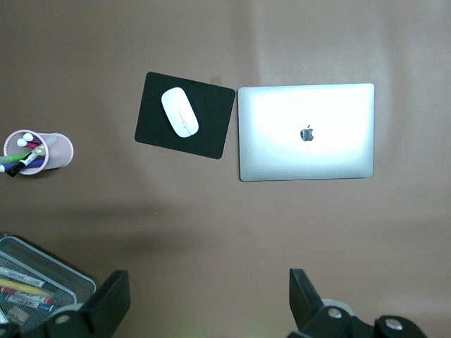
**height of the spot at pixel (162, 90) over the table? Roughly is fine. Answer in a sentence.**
It's 0 inches up.

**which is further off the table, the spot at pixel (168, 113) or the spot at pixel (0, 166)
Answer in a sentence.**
The spot at pixel (0, 166) is higher.

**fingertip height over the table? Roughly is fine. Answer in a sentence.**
I'd estimate 19 inches.

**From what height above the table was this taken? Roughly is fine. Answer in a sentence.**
It's 25 inches up.

